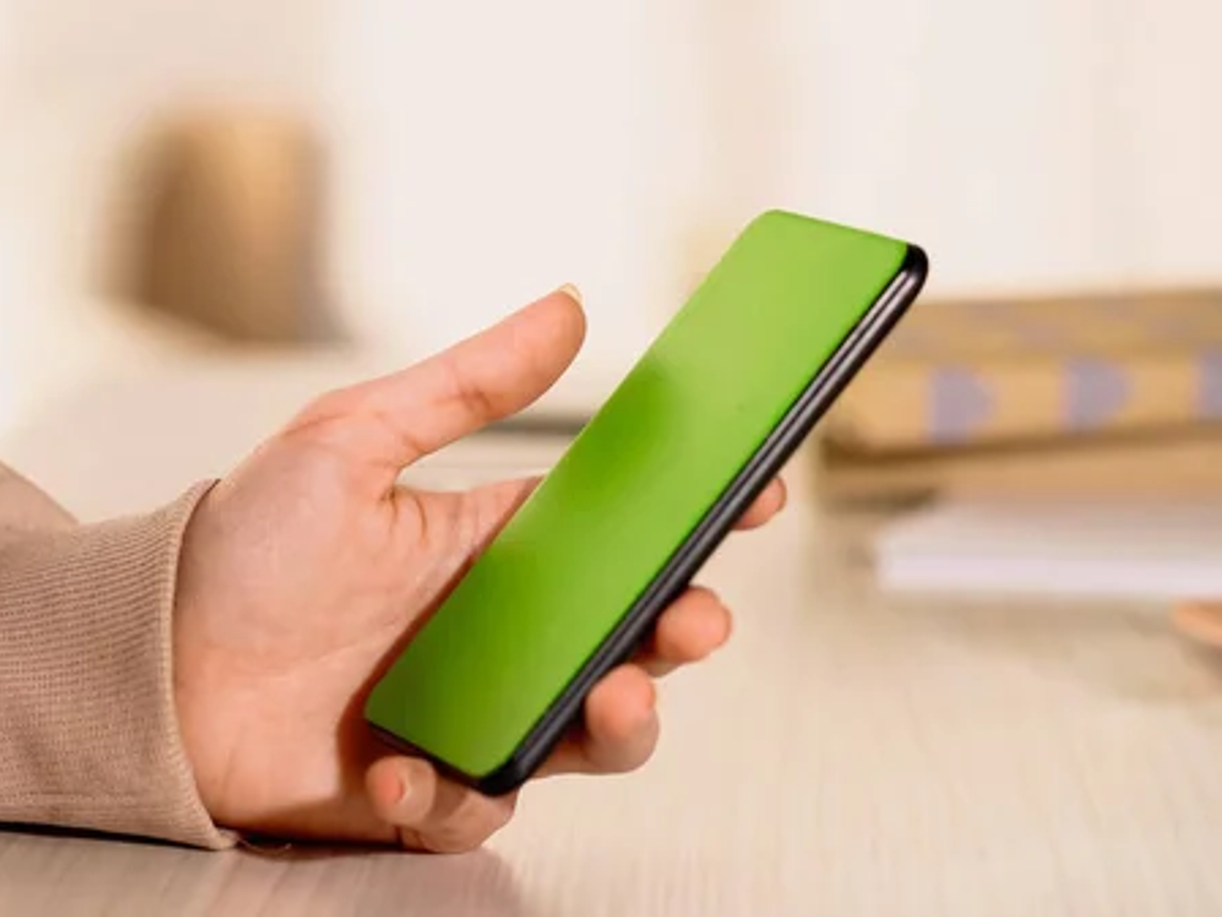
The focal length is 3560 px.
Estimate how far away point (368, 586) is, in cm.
80.6
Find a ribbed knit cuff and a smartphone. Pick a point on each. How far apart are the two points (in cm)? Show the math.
Ribbed knit cuff: pixel (53, 678), depth ≈ 80.3 cm
Smartphone: pixel (643, 499), depth ≈ 75.6 cm
Gap across the image ≈ 13.6 cm
Depth gap = 80.3 - 75.6 = 4.7 cm
Straight-line distance = √(gap across the image² + depth gap²) = √(13.6² + 4.7²) = 14.4 cm
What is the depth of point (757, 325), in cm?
76.8
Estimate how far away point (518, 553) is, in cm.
78.7
